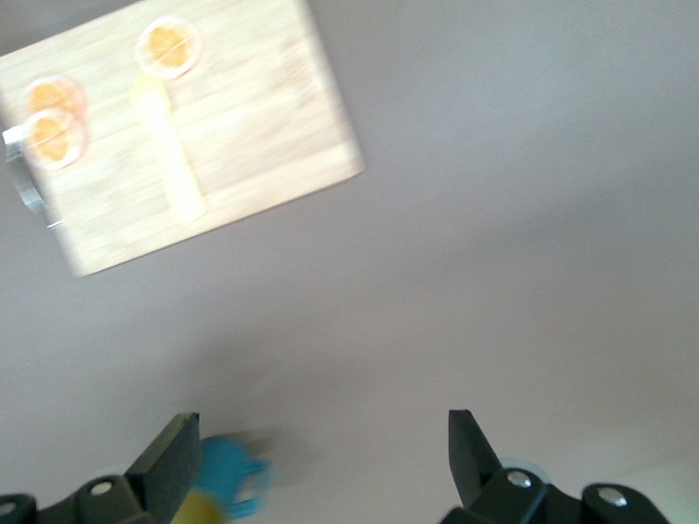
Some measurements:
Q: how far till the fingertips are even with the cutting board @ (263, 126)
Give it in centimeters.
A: 29.4
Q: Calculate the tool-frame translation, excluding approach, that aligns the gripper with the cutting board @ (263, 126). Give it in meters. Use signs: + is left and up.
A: (0.078, 0.169)
